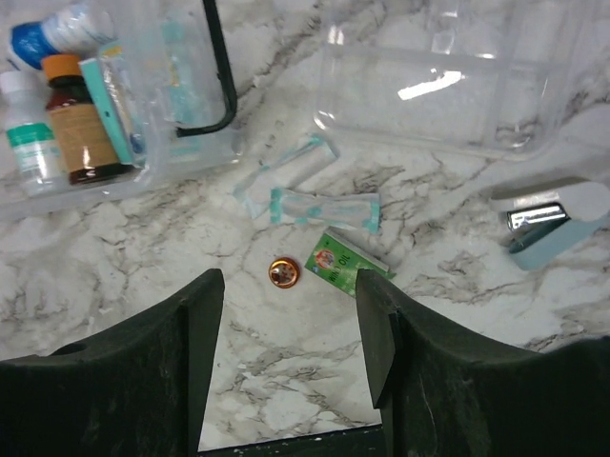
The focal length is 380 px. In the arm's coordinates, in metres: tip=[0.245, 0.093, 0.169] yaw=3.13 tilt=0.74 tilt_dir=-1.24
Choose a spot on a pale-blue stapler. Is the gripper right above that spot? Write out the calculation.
Pale-blue stapler: at (548, 217)
Going straight down, the gripper lands at: (349, 217)
Error right in the picture: about 0.132 m
Error up in the picture: about 0.010 m
Picture right, in the arm's axes = (cos(yaw), sin(yaw)) = (cos(3.13), sin(3.13)) = (-1.000, 0.012)
Picture up, in the arm's axes = (-sin(yaw), cos(yaw)) = (-0.012, -1.000)
Move = error right * picture right + error up * picture up = 0.132 * (-1.000, 0.012) + 0.010 * (-0.012, -1.000) = (-0.132, -0.008) m
Target = tip + move = (0.245, 0.093) + (-0.132, -0.008) = (0.113, 0.085) m
Distance to move = sqrt((-0.132)^2 + (-0.008)^2) = 0.132 m
Lined up (within 0.02 m)? 0.132 >= 0.02, so no
